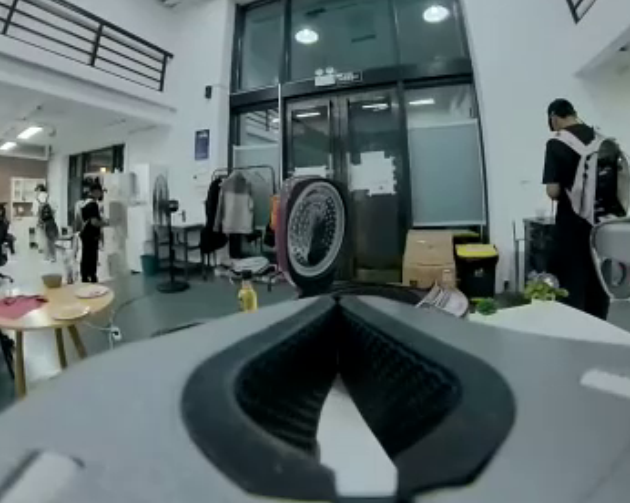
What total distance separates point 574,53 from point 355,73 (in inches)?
106.86

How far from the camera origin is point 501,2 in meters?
1.898

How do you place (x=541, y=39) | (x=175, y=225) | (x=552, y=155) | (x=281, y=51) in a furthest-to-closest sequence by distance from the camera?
(x=175, y=225) > (x=281, y=51) > (x=541, y=39) > (x=552, y=155)

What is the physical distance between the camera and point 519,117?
2.242m

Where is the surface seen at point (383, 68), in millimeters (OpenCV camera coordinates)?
(853, -2230, 2817)

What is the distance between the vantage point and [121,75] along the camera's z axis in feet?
10.182

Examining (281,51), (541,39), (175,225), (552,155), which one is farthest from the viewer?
(175,225)

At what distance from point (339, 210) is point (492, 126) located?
8.913 ft

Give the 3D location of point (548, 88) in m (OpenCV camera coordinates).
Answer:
(2.570, -1.579, 2.019)

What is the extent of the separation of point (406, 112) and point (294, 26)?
2.293 metres

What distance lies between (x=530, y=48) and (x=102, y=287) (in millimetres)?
4229

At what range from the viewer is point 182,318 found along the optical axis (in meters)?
2.674

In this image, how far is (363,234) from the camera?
3.477 metres

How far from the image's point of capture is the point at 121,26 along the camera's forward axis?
108.90 inches

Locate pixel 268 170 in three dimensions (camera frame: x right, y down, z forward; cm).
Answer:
(-62.3, -103.9, 348.1)

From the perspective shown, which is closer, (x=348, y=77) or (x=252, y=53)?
(x=348, y=77)

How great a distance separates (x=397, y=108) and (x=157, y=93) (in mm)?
3612

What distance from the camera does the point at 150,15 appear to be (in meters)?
3.129

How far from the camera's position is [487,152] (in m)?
2.559

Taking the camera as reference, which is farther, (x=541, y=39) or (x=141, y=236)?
(x=141, y=236)

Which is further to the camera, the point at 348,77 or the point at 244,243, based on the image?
the point at 244,243

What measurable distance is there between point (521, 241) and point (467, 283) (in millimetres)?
685

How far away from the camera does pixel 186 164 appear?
12.931 ft
